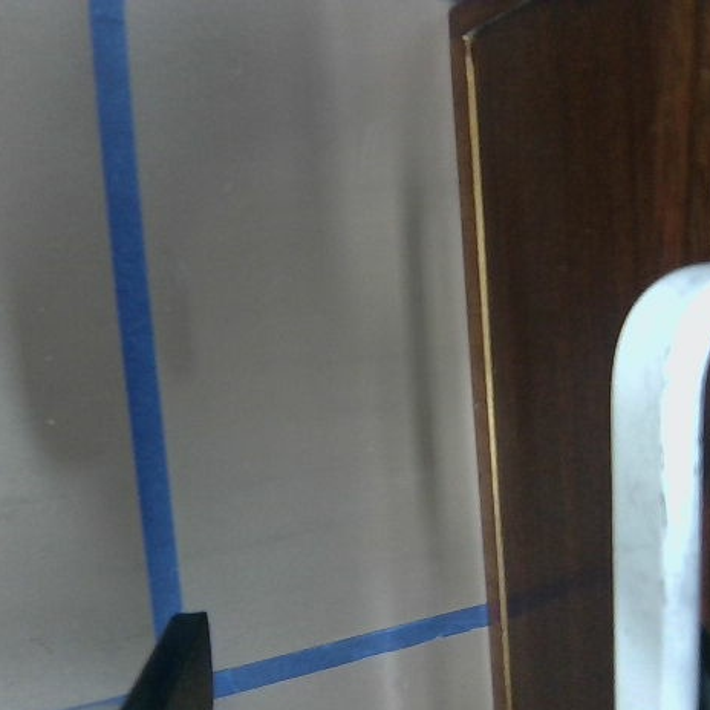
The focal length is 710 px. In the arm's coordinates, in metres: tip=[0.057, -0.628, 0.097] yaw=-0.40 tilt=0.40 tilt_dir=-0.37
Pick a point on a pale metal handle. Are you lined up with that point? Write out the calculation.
Pale metal handle: at (661, 504)
Spot straight below the gripper: (294, 507)
Error right in the image ≈ 0.023 m
Error up in the image ≈ 0.037 m
Image right, in the arm's axes = (cos(yaw), sin(yaw)) = (cos(-0.40), sin(-0.40)) = (0.921, -0.389)
Image up, in the arm's axes = (-sin(yaw), cos(yaw)) = (0.389, 0.921)
Move = error right * image right + error up * image up = 0.023 * (0.921, -0.389) + 0.037 * (0.389, 0.921) = (0.036, 0.025) m
New position = tip + move = (0.057, -0.628) + (0.036, 0.025) = (0.093, -0.603) m
Length of the move = sqrt(0.036^2 + 0.025^2) = 0.044 m
Lined up (within 0.02 m)? 0.044 >= 0.02, so no
